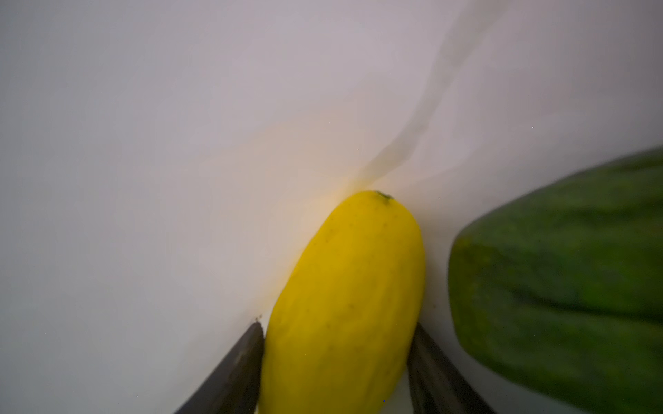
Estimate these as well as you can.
depth of the yellow oblong fruit at pixel x=344, y=279
Use m. (Use "can't see it" if it's out of view.)
0.071 metres
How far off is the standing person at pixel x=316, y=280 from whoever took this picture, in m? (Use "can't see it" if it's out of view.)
can't see it
Depth reading at the point at x=479, y=108, in m?
0.091 metres
